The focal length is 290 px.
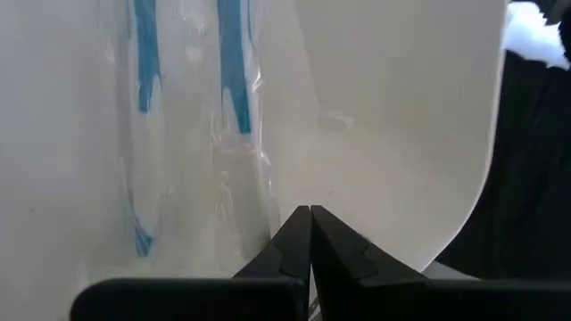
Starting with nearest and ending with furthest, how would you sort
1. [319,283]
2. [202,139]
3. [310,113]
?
[319,283] < [202,139] < [310,113]

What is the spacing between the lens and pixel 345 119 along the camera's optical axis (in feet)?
0.531

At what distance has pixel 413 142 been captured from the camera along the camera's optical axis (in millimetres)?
167

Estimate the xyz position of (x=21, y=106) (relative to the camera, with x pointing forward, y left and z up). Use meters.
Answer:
(0.090, 0.083, 0.018)

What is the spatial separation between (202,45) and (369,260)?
10.3 centimetres

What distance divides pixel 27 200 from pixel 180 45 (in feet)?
0.252

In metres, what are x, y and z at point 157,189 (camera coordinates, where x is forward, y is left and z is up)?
(0.124, 0.056, -0.011)

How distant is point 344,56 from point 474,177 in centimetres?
10.3

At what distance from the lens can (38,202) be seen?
0.099 meters

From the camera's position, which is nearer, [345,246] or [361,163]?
[345,246]

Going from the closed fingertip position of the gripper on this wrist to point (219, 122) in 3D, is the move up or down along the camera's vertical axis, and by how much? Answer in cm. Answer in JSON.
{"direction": "up", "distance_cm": 3.8}

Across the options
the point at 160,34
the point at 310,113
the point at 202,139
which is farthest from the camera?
the point at 310,113

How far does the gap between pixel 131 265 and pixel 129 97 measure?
7.4cm

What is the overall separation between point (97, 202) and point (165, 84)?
53 millimetres

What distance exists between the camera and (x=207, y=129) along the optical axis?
0.130 m

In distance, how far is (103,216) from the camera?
0.114m

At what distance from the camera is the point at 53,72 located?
0.093 m

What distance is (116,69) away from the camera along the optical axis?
103 mm

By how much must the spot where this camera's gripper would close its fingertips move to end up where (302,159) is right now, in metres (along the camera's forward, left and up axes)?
(0.048, 0.002, 0.021)

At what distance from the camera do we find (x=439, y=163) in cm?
16.8

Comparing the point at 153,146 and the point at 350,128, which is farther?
the point at 350,128

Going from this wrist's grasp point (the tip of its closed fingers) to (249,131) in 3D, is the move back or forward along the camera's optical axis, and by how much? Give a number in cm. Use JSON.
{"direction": "forward", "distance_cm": 3.1}

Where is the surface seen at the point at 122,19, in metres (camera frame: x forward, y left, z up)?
(0.100, 0.057, 0.050)

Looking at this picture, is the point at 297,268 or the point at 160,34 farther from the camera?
the point at 160,34

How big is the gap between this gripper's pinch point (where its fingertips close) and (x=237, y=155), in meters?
0.051

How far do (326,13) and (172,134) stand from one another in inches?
3.68

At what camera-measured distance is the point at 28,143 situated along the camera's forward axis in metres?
0.093
